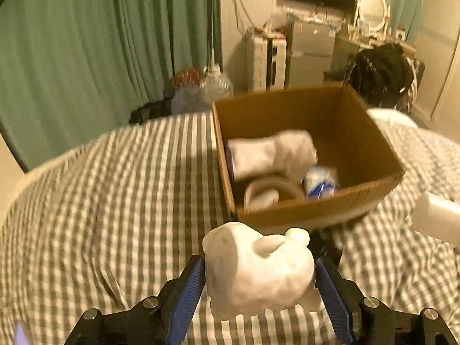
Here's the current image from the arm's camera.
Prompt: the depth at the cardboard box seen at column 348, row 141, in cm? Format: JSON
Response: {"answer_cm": 28.1}

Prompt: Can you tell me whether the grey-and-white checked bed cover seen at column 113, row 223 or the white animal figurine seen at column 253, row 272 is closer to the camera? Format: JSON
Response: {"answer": "white animal figurine"}

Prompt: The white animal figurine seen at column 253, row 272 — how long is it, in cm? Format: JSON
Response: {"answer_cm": 5.5}

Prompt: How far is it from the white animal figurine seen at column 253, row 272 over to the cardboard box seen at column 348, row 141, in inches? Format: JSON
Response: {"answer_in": 10.0}

